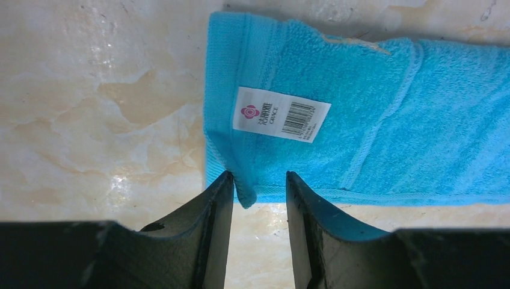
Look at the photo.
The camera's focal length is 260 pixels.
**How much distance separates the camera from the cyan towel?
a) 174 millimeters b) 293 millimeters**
a)

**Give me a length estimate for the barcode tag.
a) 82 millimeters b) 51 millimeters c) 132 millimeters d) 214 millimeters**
b)

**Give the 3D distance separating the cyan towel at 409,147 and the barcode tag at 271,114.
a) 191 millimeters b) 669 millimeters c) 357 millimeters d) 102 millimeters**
d)

